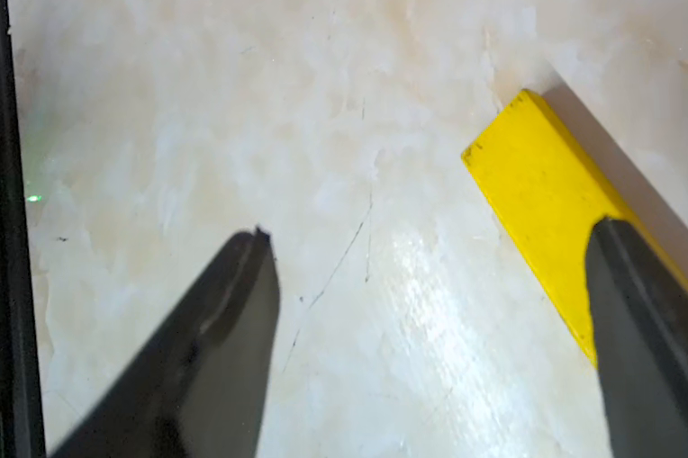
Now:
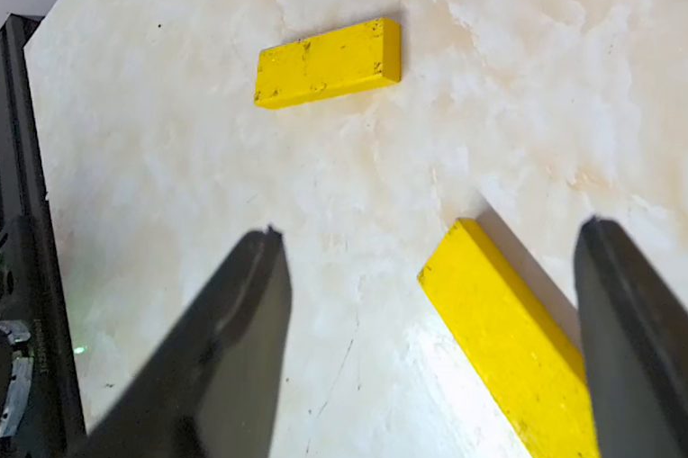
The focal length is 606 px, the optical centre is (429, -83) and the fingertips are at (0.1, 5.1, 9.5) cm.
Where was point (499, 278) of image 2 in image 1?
[579, 167]
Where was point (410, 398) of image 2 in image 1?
[435, 299]
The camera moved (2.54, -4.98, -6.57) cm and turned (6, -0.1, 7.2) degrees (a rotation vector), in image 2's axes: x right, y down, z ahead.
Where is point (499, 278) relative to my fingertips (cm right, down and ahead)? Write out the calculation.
Same point in image 1: (579, 167)
Lens distortion: small
Without the rotation = (579, 167) rotated by (-6, 0.1, -7.2) degrees = (623, 222)
Shift in x = 623 - 499 = 124 px
Pixels from centre = 623 - 429 = 194 px
Depth = (focal length * move right - pixels from centre * move ahead) / shift = (606 * 2.54 - 194 * (-6.57)) / 124 = (1539.24 - (-1274.58)) / 124 = 2813.82 / 124 = 22.7 cm
Right of the camera ~ 2.6 cm
Down from the camera ~ 12.6 cm
From the fingertips = (right, down, depth) - fingertips = (2.6, 12.6, 22.7) - (0.1, 5.1, 9.5) = (2.5, 7.5, 13.2) cm
Between the fingers? no
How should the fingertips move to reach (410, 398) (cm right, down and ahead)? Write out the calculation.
Same point in image 1: (435, 299)
Lens distortion: small
Without the rotation = (435, 299) rotated by (-6, 0.1, -7.2) degrees = (492, 390)
Shift in x = 492 - 410 = 82 px
Pixels from centre = 492 - 429 = 63 px
Depth = (focal length * move right - pixels from centre * move ahead) / shift = (606 * 2.54 - 63 * (-6.57)) / 82 = (1539.24 - (-413.91)) / 82 = 1953.15 / 82 = 23.8 cm
Right of the camera ~ -0.8 cm
Down from the camera ~ 17.7 cm
From the fingertips = (right, down, depth) - fingertips = (-0.8, 17.7, 23.8) - (0.1, 5.1, 9.5) = (-0.9, 12.6, 14.3) cm
Between the fingers? no
